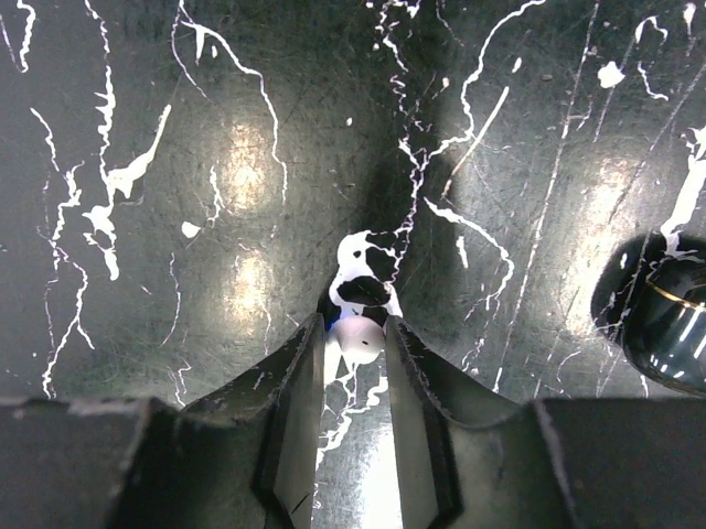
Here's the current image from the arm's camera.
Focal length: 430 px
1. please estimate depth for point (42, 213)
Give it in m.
approx. 0.146 m
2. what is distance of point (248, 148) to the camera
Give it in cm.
approx. 13.4 cm
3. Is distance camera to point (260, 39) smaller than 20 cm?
yes
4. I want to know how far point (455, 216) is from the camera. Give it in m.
approx. 0.138 m
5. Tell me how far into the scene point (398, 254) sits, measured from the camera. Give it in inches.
approx. 5.6 in
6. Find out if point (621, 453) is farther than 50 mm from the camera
no
